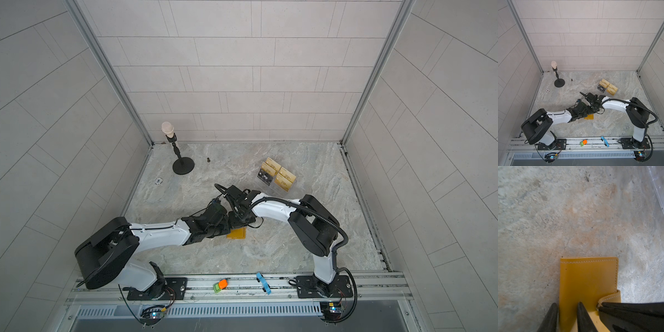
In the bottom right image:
The arm's lateral step to align the jaws with the closed card holder at 588,281 is 2.1 centimeters to the right.
Only counting the approach direction, the closed card holder at 588,281 is forward of the fingertip plane by 0.9 centimeters.
In my own camera frame, to point at the closed card holder at 588,281 I have to go up.
